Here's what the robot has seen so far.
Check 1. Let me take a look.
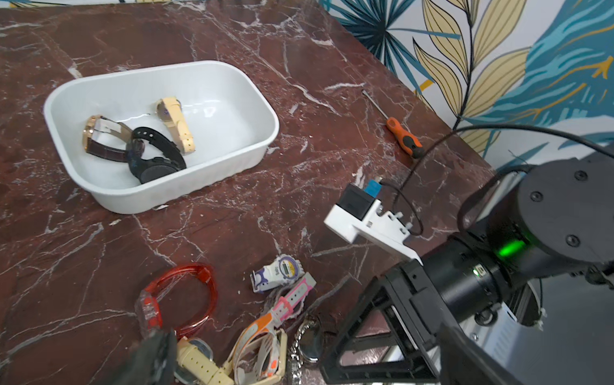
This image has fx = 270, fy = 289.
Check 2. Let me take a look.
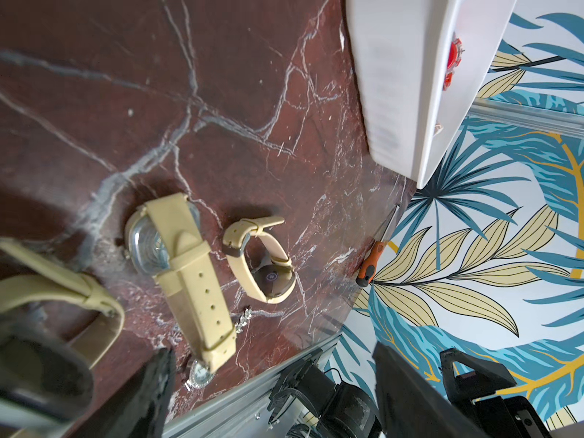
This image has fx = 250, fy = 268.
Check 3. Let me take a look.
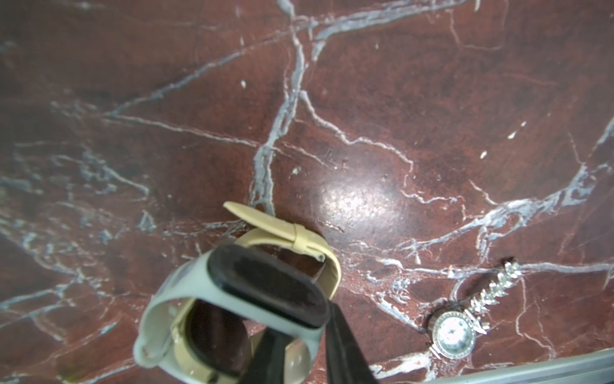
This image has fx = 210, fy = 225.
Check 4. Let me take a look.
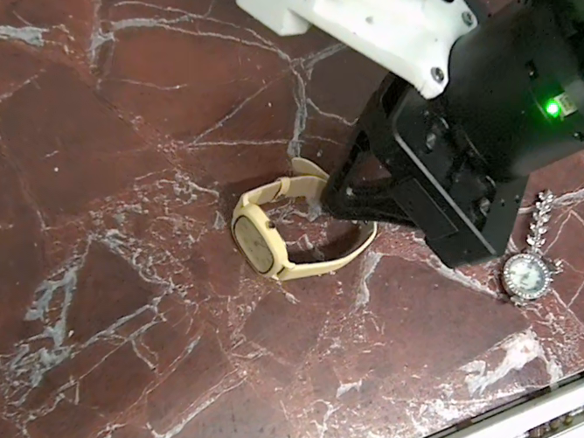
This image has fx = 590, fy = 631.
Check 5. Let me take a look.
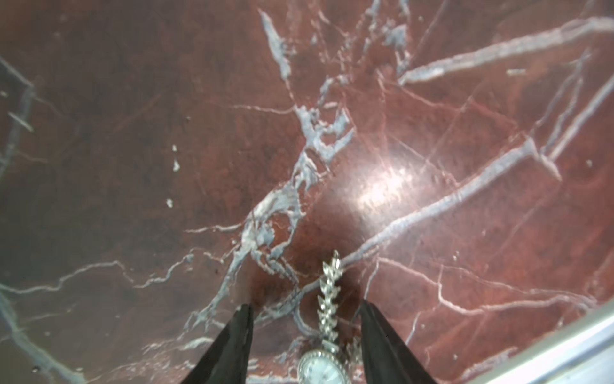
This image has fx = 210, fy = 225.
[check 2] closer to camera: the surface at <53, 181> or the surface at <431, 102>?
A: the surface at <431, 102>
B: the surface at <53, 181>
B

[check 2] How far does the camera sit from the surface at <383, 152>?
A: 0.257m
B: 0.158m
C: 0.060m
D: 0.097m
A

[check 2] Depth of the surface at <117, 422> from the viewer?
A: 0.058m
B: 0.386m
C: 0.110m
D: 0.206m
A

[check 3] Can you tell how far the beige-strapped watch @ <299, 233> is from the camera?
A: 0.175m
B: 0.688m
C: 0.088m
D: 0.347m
C

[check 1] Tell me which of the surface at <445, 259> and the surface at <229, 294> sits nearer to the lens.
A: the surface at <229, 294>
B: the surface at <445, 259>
B

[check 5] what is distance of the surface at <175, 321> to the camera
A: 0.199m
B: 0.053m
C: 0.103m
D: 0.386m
C

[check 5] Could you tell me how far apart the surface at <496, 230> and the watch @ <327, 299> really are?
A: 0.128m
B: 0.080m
B

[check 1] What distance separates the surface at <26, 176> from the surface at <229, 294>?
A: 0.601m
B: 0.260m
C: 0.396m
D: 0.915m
B

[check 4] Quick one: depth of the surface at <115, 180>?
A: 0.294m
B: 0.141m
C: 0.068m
A

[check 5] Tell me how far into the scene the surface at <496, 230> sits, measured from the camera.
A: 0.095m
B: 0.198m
A

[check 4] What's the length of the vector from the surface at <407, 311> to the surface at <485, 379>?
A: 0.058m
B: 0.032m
A

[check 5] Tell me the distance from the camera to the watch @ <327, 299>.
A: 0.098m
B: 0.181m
A

